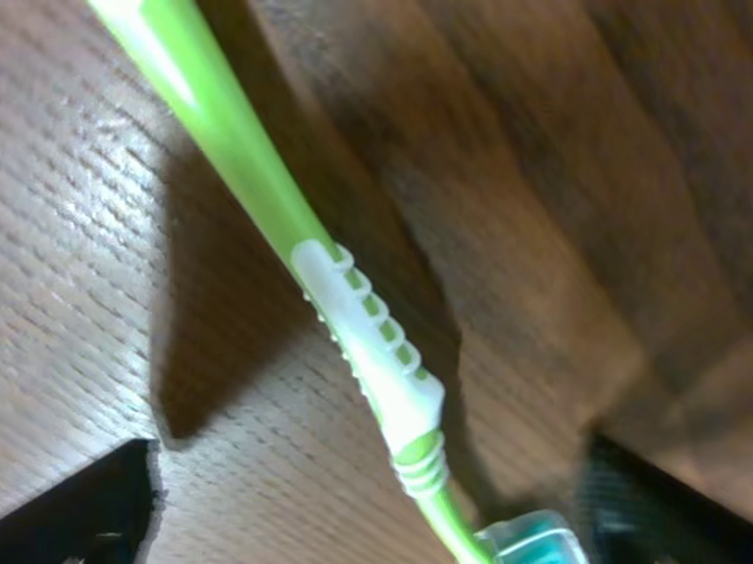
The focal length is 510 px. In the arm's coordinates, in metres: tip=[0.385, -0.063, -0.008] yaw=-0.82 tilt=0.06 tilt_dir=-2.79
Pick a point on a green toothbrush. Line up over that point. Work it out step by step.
Green toothbrush: pixel (159, 28)
Where the gripper would land: (352, 448)
Offset right in the image ≈ -0.023 m
Offset up in the image ≈ 0.072 m
Image right, in the arm's axes = (cos(yaw), sin(yaw)) = (cos(-0.82), sin(-0.82)) = (0.682, -0.731)
Image up, in the arm's axes = (-sin(yaw), cos(yaw)) = (0.731, 0.682)
Move = offset right × image right + offset up × image up = -0.023 × (0.682, -0.731) + 0.072 × (0.731, 0.682) = (0.037, 0.066) m
Target = tip + move = (0.385, -0.063) + (0.037, 0.066) = (0.422, 0.003) m
Distance to move = √(0.037² + 0.066²) = 0.076 m
Lined up already (within 0.02 m)? 0.076 ≥ 0.02, so no
